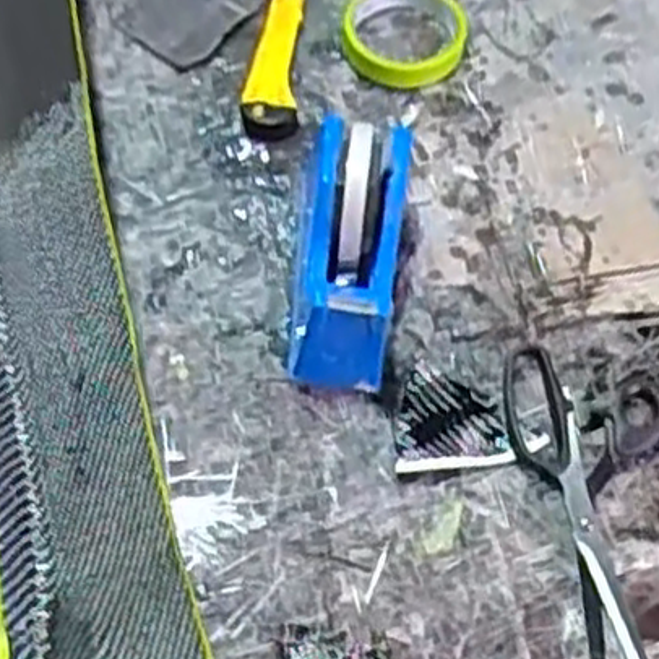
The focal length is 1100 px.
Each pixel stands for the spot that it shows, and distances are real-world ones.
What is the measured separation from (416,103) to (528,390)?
0.780 feet

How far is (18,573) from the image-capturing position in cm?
59.9

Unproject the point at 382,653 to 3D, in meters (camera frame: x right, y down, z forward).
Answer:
(0.030, 0.185, 0.617)

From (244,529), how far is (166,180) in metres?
0.278

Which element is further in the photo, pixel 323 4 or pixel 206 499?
pixel 323 4

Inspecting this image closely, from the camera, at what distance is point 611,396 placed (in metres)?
0.701

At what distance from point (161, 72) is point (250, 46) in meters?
0.069

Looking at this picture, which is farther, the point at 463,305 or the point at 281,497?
the point at 463,305

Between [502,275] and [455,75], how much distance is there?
16.7cm

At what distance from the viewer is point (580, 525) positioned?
65.6cm

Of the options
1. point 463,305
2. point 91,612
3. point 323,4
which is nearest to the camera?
point 91,612

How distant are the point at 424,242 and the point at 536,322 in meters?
0.095

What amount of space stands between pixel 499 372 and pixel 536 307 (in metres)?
0.057

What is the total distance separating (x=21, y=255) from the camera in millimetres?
701

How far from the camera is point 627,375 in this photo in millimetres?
715

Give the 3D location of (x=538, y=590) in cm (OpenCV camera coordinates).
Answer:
(12.3, 15.4, 63.9)

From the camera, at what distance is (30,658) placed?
54.8 cm

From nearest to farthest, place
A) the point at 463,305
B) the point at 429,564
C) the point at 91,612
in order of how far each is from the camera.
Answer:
the point at 91,612
the point at 429,564
the point at 463,305

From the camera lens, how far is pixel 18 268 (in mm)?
698

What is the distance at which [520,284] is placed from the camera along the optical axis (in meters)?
0.745

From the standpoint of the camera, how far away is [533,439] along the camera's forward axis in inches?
26.88

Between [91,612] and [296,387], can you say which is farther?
[296,387]

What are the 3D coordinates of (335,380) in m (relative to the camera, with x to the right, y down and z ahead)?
(0.004, 0.033, 0.697)
